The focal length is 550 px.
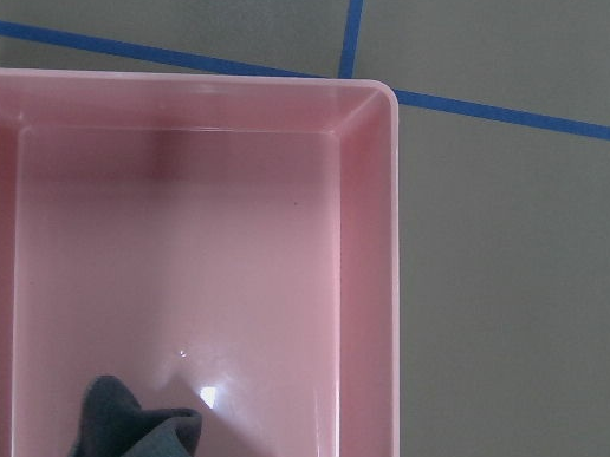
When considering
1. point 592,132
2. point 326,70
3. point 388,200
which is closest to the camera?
point 388,200

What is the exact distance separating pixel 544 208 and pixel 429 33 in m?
0.157

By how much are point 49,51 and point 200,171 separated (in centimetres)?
13.3

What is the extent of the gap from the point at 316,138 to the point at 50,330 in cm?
22.5

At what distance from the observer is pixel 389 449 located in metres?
0.301

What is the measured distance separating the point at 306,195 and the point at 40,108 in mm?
182

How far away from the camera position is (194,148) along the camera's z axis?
1.240ft

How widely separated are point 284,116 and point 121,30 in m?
0.134

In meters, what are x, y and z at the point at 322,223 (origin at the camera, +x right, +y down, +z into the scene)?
(0.012, -0.003, 0.391)

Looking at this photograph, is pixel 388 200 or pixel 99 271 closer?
pixel 388 200

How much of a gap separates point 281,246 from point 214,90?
5.11 inches

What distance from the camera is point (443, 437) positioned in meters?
0.406

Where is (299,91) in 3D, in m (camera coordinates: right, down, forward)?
(-0.003, -0.077, 0.302)

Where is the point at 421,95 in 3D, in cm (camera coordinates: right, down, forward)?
(8.6, -9.9, 40.3)

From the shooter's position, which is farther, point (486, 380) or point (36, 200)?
point (486, 380)

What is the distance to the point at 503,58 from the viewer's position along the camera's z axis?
1.350 feet

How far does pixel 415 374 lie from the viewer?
403 mm

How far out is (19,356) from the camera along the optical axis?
0.363m

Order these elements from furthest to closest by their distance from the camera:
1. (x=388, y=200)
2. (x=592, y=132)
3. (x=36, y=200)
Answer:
(x=592, y=132)
(x=36, y=200)
(x=388, y=200)

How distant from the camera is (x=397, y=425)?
0.296 metres

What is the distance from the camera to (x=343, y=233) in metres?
0.388

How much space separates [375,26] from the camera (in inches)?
15.67

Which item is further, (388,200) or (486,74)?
(486,74)
